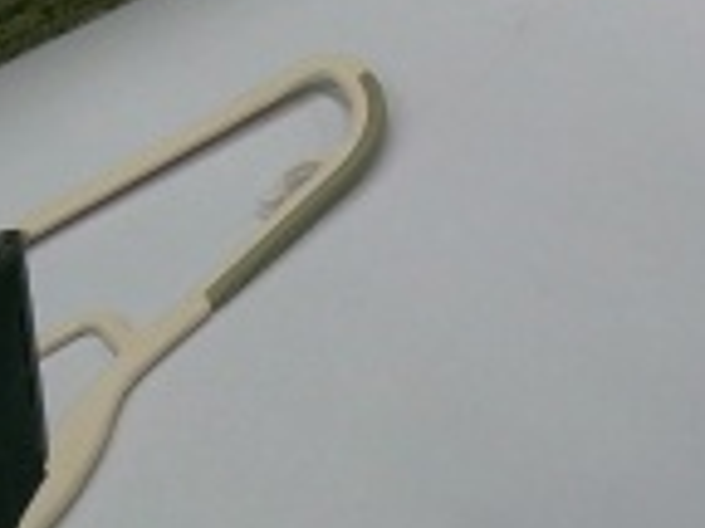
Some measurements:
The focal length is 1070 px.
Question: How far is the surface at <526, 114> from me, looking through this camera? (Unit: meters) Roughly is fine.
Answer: 0.37

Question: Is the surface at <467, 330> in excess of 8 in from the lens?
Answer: Yes.

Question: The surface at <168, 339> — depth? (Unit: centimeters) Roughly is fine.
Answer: 31

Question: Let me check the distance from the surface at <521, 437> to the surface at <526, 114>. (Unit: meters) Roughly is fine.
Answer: 0.14

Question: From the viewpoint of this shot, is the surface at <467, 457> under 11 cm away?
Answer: No.

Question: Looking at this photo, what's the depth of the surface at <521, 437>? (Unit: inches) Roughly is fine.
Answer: 10

